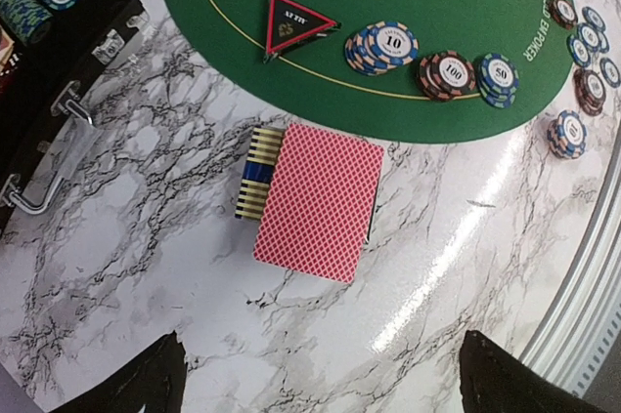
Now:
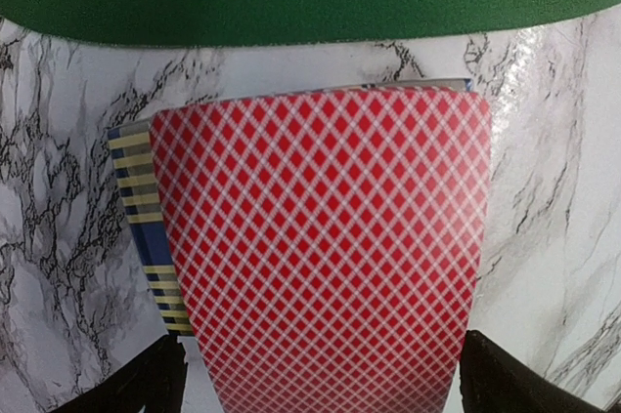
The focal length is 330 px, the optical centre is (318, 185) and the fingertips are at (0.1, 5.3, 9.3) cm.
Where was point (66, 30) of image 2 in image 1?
[236, 79]
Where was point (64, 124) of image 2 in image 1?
[215, 116]
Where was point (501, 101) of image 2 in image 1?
[400, 169]
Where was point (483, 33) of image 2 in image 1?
[398, 141]
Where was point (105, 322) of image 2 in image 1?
[173, 221]
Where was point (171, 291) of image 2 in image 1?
[251, 194]
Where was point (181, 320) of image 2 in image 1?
[247, 210]
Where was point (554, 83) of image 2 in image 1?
[426, 168]
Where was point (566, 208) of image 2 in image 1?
[427, 225]
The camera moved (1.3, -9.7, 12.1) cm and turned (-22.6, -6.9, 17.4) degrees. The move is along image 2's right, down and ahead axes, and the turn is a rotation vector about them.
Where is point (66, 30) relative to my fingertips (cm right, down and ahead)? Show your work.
Match in image 1: (236, 79)
Lens distortion: too large to triangulate
Estimated depth ≈ 8.1 cm
Right of the camera ≈ -8.5 cm
Down from the camera ≈ -5.2 cm
Offset = (right, down, depth) - fingertips = (-8.5, -5.2, 8.1) - (0.1, 5.3, 9.3) = (-8.6, -10.5, -1.2) cm
Between the fingers? no
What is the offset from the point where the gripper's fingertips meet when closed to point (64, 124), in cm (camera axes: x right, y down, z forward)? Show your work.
Match in image 1: (215, 116)
Lens distortion: too large to triangulate
Estimated depth ≈ 9.2 cm
Right of the camera ≈ -9.0 cm
Down from the camera ≈ -2.1 cm
Offset = (right, down, depth) - fingertips = (-9.0, -2.1, 9.2) - (0.1, 5.3, 9.3) = (-9.1, -7.4, -0.1) cm
Between the fingers? no
